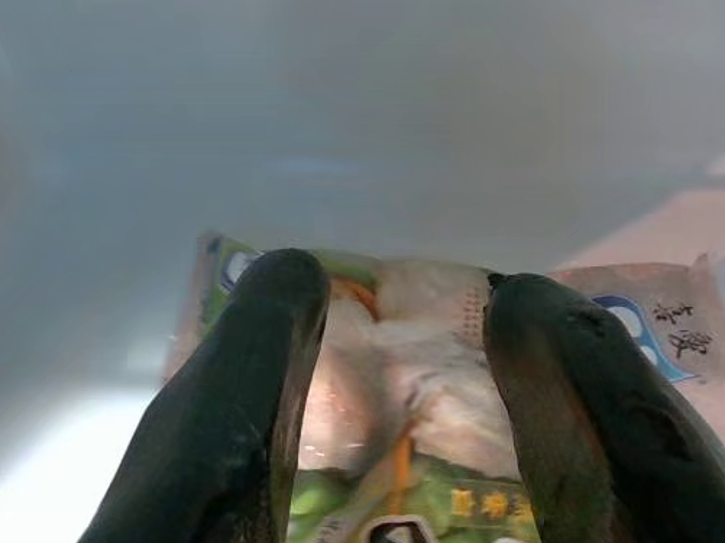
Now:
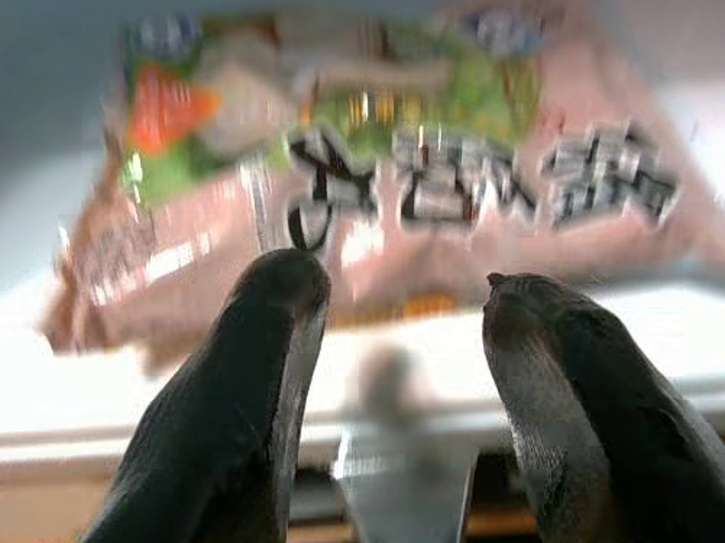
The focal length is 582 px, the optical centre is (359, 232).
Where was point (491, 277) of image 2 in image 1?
out of view
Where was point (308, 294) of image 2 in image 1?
on the gripper
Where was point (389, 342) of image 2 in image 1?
out of view
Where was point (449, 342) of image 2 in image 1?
out of view
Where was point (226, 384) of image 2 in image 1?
on the gripper
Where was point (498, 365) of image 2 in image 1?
on the gripper
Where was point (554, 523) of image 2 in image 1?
on the gripper
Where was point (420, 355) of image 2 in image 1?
out of view
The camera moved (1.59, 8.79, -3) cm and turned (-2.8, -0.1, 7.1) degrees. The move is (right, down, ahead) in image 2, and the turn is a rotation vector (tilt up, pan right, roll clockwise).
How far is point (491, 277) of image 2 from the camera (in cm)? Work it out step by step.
Same point in image 1: out of view, so can't triangulate
Depth by eye ≈ 12.8 cm
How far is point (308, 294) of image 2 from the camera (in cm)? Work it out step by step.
Same point in image 1: it moves with the camera, so can't triangulate
Depth by eye ≈ 9.1 cm
